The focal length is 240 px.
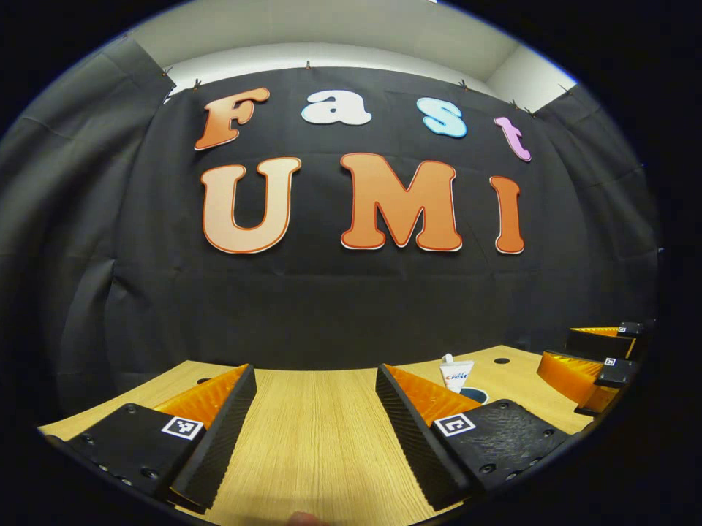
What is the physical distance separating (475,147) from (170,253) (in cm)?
114.1

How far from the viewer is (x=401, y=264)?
635mm

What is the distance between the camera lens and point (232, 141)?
57.2 centimetres

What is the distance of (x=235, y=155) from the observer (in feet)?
1.877

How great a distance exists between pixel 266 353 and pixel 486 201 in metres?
0.890

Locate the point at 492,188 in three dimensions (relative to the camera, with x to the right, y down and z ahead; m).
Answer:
(0.533, -0.305, 0.705)

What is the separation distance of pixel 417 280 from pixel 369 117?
60.6cm

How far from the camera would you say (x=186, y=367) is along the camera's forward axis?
19.18 inches

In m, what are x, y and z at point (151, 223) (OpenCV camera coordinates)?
(-0.611, -0.150, 0.521)

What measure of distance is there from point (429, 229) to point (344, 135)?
0.406 metres

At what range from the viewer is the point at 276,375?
0.551 m

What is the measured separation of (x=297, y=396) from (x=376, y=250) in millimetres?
458

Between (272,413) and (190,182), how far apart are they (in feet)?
2.426

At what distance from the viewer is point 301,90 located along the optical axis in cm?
61.1

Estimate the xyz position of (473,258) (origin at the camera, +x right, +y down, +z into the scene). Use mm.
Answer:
(394, -19, 675)

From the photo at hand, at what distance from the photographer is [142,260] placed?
1.678ft

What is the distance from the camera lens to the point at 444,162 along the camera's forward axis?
0.671 meters

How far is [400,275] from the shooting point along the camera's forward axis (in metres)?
0.633
